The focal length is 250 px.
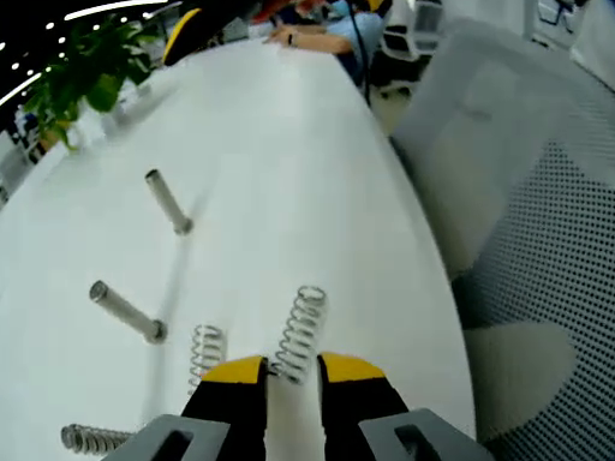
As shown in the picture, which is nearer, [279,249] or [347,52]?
[279,249]

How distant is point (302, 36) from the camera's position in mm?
642

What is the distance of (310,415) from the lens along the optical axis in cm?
10.0

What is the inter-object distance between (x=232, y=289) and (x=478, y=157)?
0.662 feet

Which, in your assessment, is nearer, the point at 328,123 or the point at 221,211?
the point at 221,211

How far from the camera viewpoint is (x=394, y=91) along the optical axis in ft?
7.22

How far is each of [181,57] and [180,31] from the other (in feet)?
0.06

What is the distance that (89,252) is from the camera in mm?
187

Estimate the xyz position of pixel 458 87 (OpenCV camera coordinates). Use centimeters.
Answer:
(13.2, -12.3, 16.6)

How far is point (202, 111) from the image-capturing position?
374mm

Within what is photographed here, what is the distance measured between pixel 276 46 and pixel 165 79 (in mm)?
459

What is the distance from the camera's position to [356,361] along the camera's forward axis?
0.10 m

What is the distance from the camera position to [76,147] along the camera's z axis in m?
0.41

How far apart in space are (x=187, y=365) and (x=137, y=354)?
41 millimetres

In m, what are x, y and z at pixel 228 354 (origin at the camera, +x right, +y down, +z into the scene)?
(-0.042, 0.069, 0.124)

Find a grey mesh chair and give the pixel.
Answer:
(543,280)

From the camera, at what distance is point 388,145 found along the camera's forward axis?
23.9cm

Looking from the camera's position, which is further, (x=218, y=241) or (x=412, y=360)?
(x=218, y=241)
